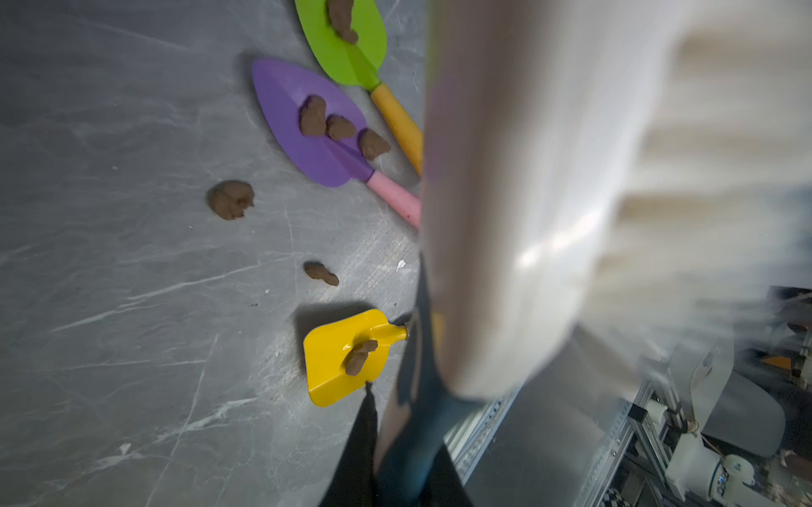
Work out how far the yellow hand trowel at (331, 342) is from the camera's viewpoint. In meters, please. Estimated at 0.255 m.
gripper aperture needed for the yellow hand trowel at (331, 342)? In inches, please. Maybe 3.7 in.
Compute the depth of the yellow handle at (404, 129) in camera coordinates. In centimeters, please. It's roughly 25.1 cm from the lens.
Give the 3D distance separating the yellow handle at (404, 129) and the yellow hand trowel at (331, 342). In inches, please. Close to 7.4 in.
